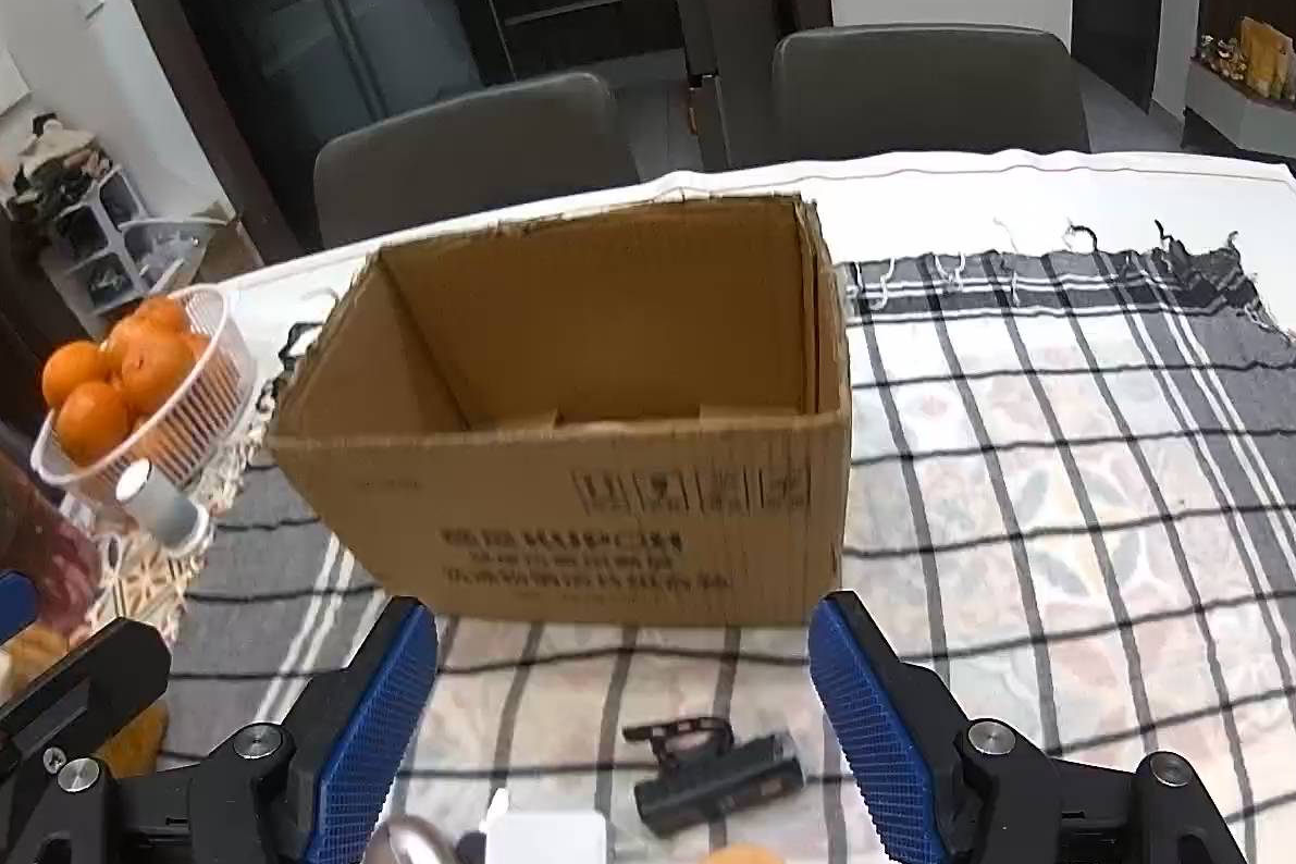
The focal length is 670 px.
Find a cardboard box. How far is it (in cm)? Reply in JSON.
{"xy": [467, 454], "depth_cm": 22.7}
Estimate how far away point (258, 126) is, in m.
1.491
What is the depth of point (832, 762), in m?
0.261
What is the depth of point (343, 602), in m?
0.376
